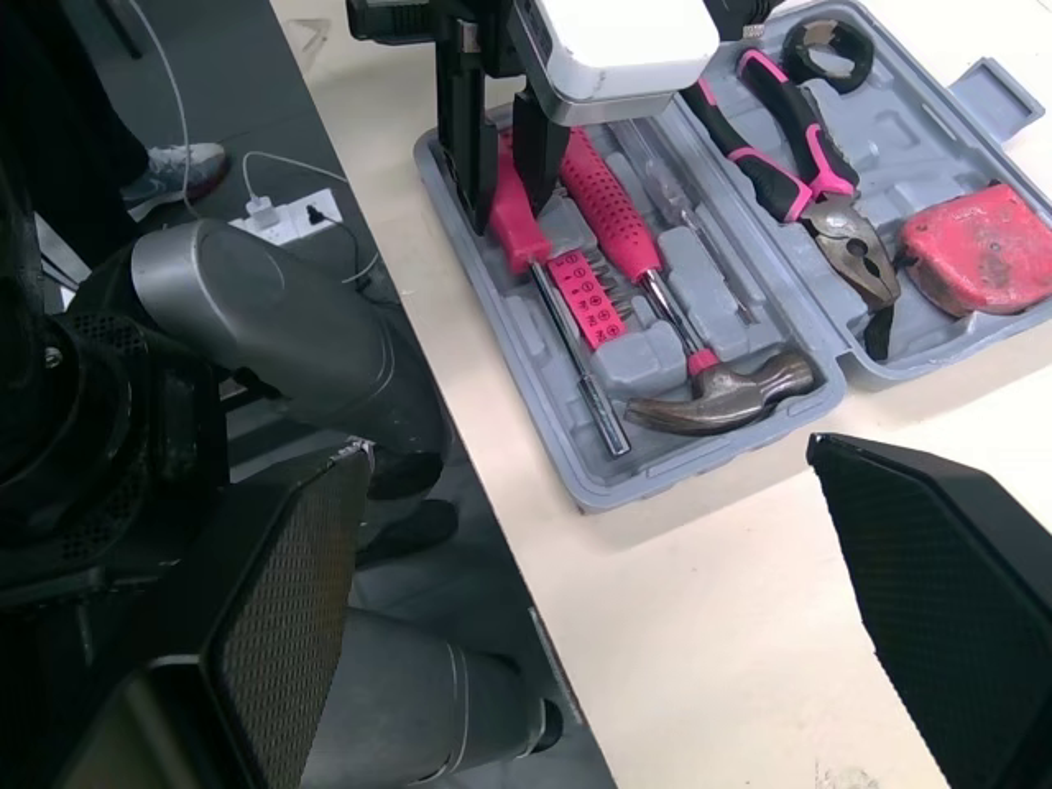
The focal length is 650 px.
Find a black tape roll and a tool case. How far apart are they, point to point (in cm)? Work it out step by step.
Black tape roll: pixel (834, 33), depth: about 34.7 cm
Tool case: pixel (922, 143), depth: about 31.8 cm
Difference in the image plane: about 7.7 cm
Depth difference = 34.7 - 31.8 = 2.9 cm
Straight-line distance = sqrt(difference in the image plane^2 + depth difference^2) = sqrt(7.7^2 + 2.9^2) = 8.2 cm
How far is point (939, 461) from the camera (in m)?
0.08
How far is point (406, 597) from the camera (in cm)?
92.8
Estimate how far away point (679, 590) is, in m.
0.25
